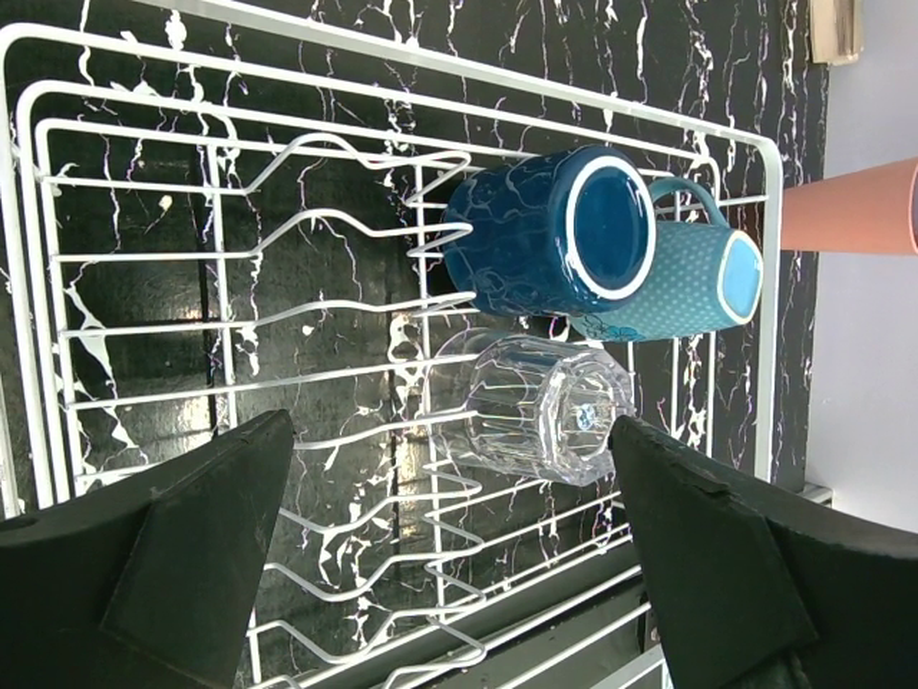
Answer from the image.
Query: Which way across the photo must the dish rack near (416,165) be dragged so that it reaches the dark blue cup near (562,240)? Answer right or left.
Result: right
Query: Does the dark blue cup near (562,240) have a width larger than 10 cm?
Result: no
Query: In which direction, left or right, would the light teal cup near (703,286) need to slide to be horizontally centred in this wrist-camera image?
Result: left
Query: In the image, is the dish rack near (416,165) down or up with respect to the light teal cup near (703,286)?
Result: up
